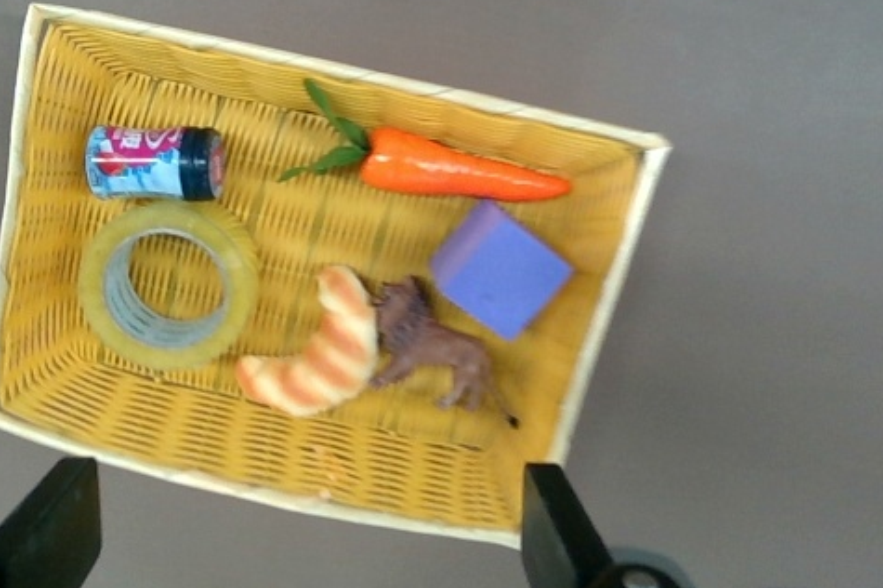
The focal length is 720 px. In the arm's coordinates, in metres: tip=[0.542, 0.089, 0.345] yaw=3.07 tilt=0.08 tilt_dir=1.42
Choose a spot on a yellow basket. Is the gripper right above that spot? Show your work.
Yellow basket: pixel (391, 460)
Where the gripper would land: (347, 206)
Error right in the picture ≈ 0.028 m
Error up in the picture ≈ -0.183 m
Picture right, in the arm's axes = (cos(yaw), sin(yaw)) = (cos(3.07), sin(3.07)) = (-0.997, 0.072)
Picture up, in the arm's axes = (-sin(yaw), cos(yaw)) = (-0.072, -0.997)
Move = error right × picture right + error up × picture up = 0.028 × (-0.997, 0.072) + (-0.183) × (-0.072, -0.997) = (-0.015, 0.184) m
New position = tip + move = (0.542, 0.089) + (-0.015, 0.184) = (0.527, 0.273) m
Distance to move = √((-0.015)² + 0.184²) = 0.185 m
Lined up (within 0.02 m)? 0.185 ≥ 0.02, so no
